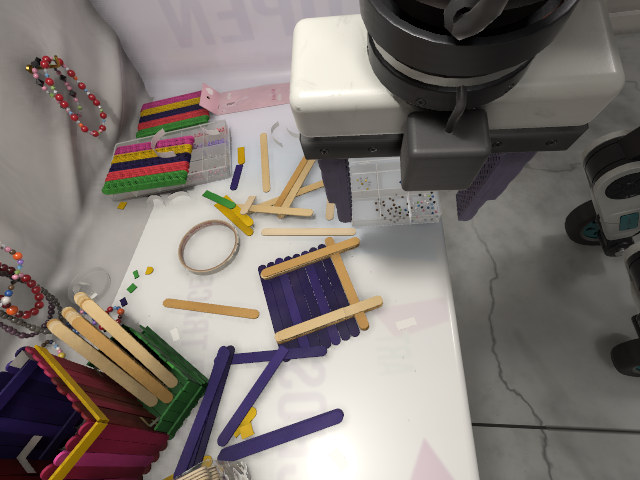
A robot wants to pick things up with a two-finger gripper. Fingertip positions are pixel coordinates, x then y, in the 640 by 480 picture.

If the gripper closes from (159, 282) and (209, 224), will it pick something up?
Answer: No

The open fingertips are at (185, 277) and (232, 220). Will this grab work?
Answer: Yes

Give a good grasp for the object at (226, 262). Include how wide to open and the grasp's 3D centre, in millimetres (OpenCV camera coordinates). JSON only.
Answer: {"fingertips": [[198, 222], [224, 274]], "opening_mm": 90, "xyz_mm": [-131, 8, 436]}

